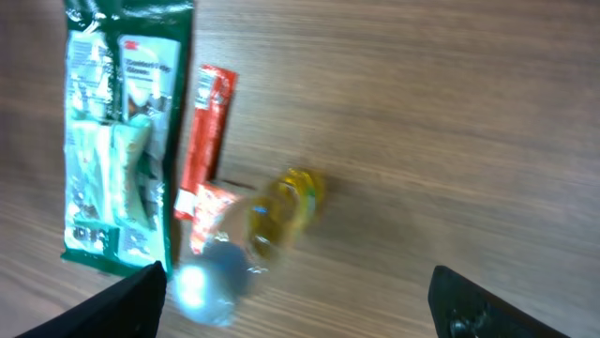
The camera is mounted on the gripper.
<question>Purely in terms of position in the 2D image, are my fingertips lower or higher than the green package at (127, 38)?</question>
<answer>In the 2D image, the fingertips appear lower than the green package at (127, 38).</answer>
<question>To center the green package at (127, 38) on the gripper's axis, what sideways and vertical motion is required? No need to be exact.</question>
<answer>Just 162 mm to the left and 65 mm up.</answer>
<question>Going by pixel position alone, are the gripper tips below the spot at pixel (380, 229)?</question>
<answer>Yes.</answer>
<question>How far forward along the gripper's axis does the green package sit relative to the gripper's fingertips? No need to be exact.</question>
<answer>238 mm.</answer>
